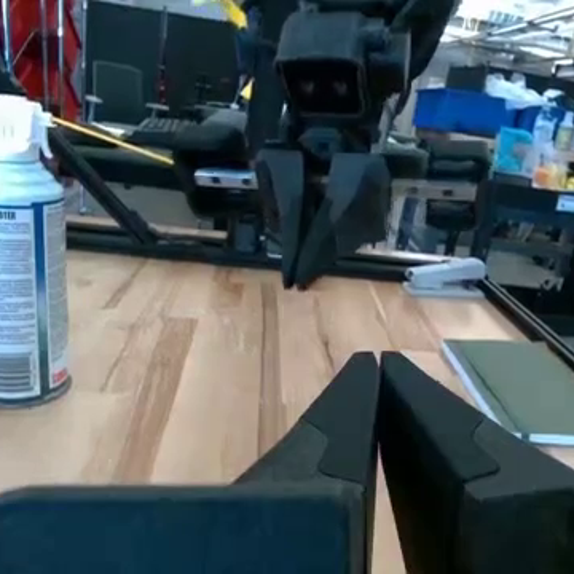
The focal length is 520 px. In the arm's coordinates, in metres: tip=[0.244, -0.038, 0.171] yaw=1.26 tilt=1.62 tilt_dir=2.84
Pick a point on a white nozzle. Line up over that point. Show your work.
White nozzle: at (3, 120)
Where the gripper would land: below the picture
Error right in the picture: about -0.228 m
Error up in the picture: about 0.249 m
Picture right, in the arm's axes = (cos(yaw), sin(yaw)) = (cos(1.26), sin(1.26)) = (0.306, 0.952)
Picture up, in the arm's axes = (-sin(yaw), cos(yaw)) = (-0.952, 0.306)
Move = error right * picture right + error up * picture up = -0.228 * (0.306, 0.952) + 0.249 * (-0.952, 0.306) = (-0.307, -0.141) m
Target = tip + move = (0.244, -0.038) + (-0.307, -0.141) = (-0.063, -0.179) m
Distance to move = sqrt((-0.307)^2 + (-0.141)^2) = 0.338 m
Lined up to begin with (within 0.02 m)? 0.338 >= 0.02, so no
